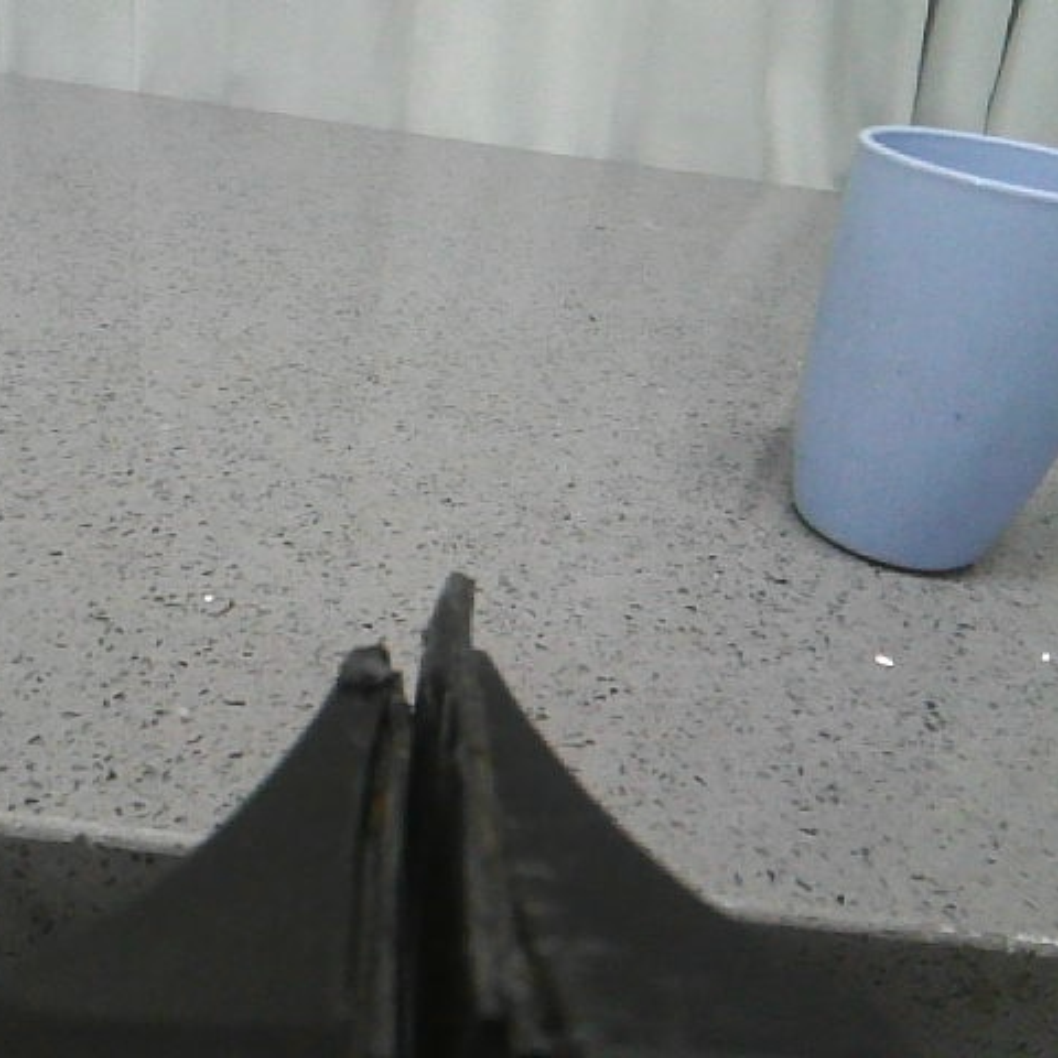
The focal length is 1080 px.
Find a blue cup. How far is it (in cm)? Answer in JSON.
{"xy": [962, 340], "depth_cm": 25.9}
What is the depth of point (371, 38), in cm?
72.3
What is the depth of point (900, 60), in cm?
71.0
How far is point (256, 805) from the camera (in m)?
0.083
